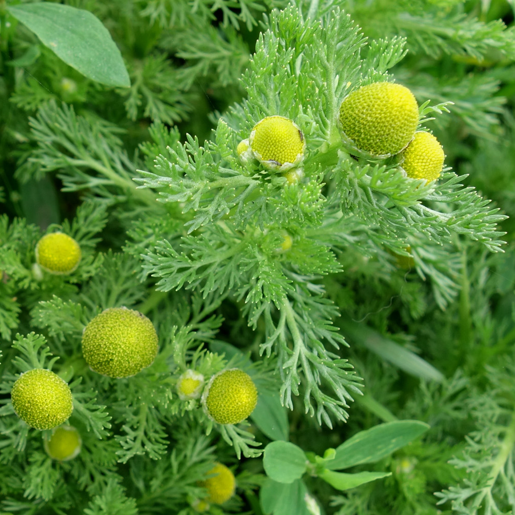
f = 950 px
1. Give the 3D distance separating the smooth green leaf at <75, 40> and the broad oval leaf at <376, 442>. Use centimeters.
6.1 centimeters
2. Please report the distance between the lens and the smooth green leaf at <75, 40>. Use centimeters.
11.5 centimeters
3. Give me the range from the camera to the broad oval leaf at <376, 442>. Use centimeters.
11.4 centimeters
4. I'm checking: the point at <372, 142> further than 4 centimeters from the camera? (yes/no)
Yes
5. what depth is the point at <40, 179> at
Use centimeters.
13.7 centimeters
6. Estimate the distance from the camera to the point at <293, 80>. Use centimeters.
9.8 centimeters
